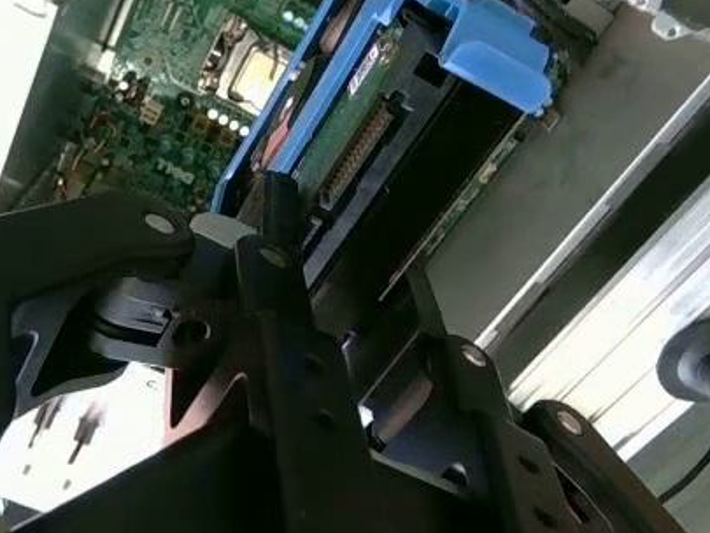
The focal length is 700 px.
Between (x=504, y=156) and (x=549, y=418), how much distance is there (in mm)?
353

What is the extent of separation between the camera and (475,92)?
4.92 inches

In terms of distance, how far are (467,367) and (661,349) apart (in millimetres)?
495

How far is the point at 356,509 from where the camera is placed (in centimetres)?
7.3

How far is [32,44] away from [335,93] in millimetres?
178

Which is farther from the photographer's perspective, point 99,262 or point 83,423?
point 83,423

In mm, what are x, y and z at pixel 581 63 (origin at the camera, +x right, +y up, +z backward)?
(129, 117, -421)

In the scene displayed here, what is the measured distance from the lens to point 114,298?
0.337 ft

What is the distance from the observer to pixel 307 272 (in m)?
0.139

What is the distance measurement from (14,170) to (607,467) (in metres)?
0.301

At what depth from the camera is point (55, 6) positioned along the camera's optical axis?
26.1 centimetres

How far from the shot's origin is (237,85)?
1.369 feet

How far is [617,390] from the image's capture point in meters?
0.583

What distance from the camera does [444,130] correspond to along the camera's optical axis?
12.8cm

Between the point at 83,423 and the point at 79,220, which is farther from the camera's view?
the point at 83,423

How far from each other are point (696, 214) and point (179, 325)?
0.473 m

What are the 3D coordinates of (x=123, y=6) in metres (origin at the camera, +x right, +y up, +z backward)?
(-0.135, 0.152, -0.396)

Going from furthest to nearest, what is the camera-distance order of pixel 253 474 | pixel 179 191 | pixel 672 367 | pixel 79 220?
1. pixel 672 367
2. pixel 179 191
3. pixel 79 220
4. pixel 253 474

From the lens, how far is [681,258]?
0.522 m

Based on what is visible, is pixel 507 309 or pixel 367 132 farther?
pixel 507 309

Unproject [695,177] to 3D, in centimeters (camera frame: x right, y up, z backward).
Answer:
(13.6, 3.5, -29.6)

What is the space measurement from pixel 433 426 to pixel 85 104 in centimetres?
38.2

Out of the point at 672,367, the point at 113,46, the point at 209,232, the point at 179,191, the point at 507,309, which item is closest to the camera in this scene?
the point at 209,232
